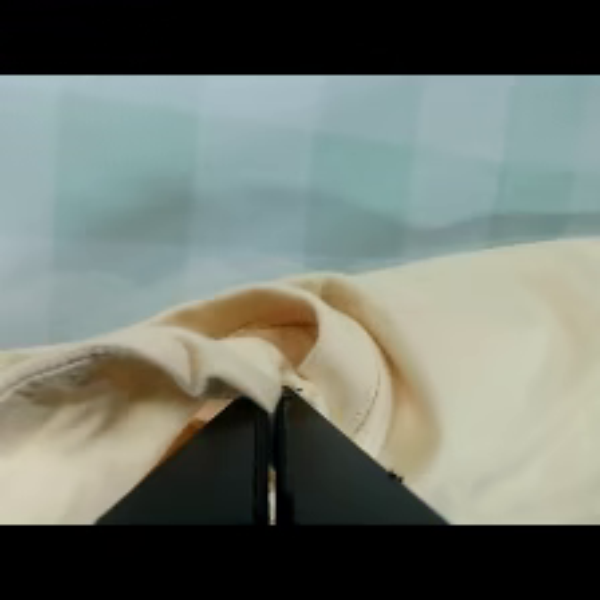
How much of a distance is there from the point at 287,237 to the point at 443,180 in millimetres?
63

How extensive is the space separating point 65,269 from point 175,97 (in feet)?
0.190

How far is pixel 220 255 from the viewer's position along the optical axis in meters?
0.198

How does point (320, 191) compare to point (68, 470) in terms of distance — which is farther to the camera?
point (320, 191)

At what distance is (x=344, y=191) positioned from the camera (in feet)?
0.695

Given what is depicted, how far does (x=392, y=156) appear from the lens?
0.713 feet

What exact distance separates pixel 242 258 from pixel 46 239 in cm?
5.8

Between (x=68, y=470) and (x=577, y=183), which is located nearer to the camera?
(x=68, y=470)

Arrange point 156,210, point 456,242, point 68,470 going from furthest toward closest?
point 456,242
point 156,210
point 68,470

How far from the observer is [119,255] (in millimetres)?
185

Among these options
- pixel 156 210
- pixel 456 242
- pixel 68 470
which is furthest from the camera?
pixel 456 242

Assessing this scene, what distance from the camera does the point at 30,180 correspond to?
172 millimetres

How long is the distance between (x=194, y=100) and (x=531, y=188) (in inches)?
5.33

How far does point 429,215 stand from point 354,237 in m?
0.031

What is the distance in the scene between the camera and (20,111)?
0.552 feet

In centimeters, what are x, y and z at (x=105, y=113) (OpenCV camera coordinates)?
(-4.8, -5.4, 17.7)

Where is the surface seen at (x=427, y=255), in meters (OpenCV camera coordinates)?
(0.053, -0.020, 0.231)

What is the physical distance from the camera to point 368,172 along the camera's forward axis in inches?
8.44

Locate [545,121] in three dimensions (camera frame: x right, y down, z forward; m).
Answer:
(0.100, -0.071, 0.242)

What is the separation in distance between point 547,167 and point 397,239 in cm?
7.2

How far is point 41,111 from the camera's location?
6.71 inches

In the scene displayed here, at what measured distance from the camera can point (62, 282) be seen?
18.0 cm

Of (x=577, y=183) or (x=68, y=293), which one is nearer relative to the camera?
(x=68, y=293)
